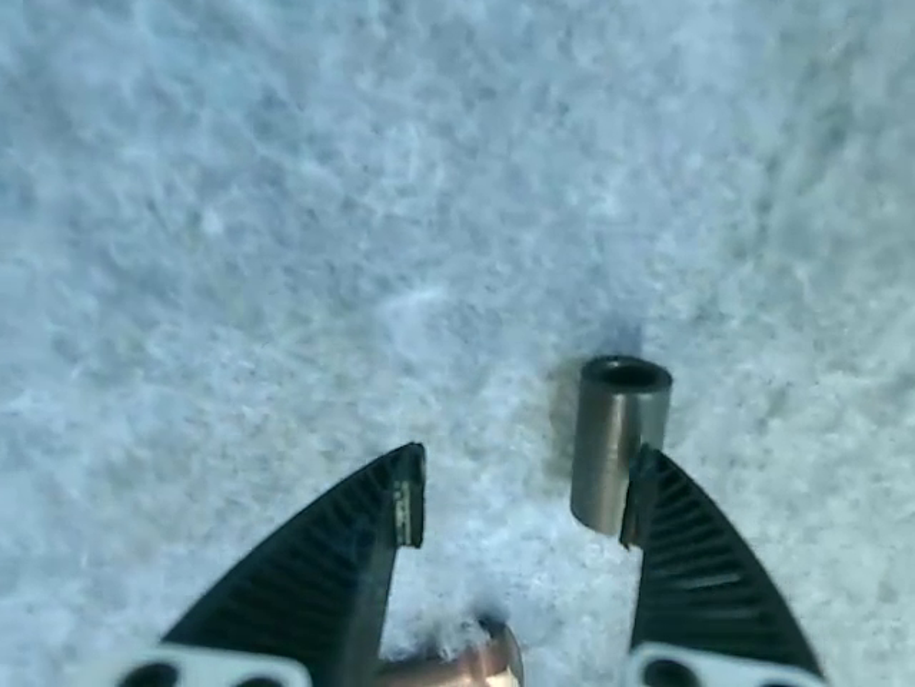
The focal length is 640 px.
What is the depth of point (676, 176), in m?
0.122
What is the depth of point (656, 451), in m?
0.127
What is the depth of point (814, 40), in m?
0.115
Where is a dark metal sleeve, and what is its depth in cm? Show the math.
Pixel: (624, 390)
Edges: (604, 532), (629, 357)
Size in pixels = √((629 - 604)² + (532 - 357)²) = 177 px
True size ≈ 3.7 cm
Distance = focal length × true size / size in pixels = 640 × 3.7 / 177 = 13.4 cm
